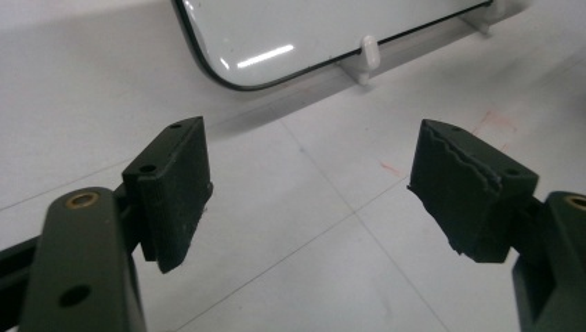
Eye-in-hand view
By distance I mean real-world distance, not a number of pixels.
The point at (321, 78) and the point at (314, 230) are 120 mm apart.
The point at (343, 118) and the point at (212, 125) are 88 mm apart.
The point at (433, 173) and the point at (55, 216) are 101 mm apart.
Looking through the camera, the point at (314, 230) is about 162 mm away.
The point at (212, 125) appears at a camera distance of 188 mm.
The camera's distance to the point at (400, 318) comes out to 145 mm.
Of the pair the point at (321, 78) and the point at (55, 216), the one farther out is the point at (321, 78).
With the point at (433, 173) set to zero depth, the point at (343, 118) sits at 113 mm.
